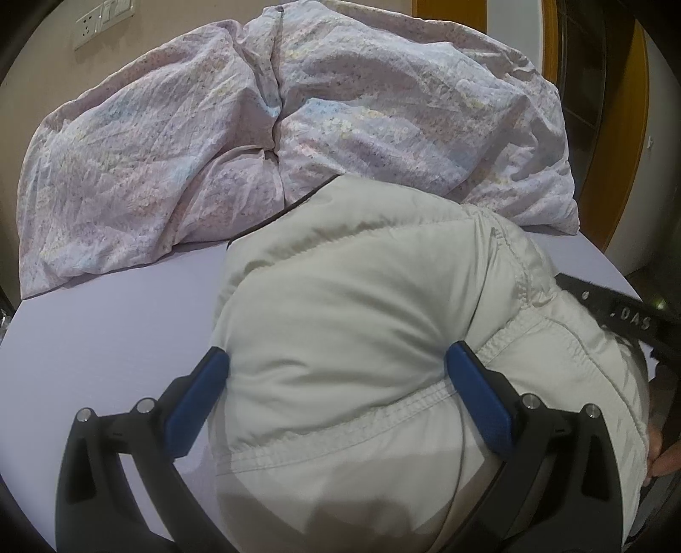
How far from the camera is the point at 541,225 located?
15.17 inches

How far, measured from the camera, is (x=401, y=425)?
0.091m

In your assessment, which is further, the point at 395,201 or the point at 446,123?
the point at 446,123

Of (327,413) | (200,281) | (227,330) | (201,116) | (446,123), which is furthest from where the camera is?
(446,123)

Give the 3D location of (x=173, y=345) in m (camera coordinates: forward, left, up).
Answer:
(0.172, 0.131, -0.053)

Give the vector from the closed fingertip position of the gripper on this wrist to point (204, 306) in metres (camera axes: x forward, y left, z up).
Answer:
(0.072, 0.115, 0.010)

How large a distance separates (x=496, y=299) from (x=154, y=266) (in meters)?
0.352

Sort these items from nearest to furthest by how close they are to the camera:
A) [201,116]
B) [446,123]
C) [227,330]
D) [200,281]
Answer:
1. [227,330]
2. [200,281]
3. [201,116]
4. [446,123]

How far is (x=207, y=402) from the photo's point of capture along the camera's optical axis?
8.4 centimetres

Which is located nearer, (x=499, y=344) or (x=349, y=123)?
(x=499, y=344)

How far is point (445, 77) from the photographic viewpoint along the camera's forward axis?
0.796 ft

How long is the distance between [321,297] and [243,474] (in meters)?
0.084

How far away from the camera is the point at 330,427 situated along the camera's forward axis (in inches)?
3.58

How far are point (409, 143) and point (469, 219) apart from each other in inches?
8.31

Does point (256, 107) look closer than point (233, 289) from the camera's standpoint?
No

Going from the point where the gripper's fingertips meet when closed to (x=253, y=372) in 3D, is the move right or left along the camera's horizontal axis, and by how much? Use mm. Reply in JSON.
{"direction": "left", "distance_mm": 35}

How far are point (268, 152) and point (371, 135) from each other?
0.141 m

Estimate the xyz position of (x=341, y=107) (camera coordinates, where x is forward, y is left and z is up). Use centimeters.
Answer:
(28.0, -0.2, 21.4)

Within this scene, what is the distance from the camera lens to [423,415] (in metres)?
0.093

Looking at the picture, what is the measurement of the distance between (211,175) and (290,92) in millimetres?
147

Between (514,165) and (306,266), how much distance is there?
387 millimetres

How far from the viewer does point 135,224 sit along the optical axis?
0.257 meters

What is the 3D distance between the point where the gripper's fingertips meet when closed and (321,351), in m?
0.035

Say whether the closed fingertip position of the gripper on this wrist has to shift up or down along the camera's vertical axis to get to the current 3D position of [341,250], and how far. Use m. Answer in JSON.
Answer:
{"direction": "up", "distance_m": 0.046}

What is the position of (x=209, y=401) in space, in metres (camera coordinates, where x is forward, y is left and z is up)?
(0.085, 0.050, -0.048)

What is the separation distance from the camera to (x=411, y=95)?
26.5 centimetres

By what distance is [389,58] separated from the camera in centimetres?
23.5
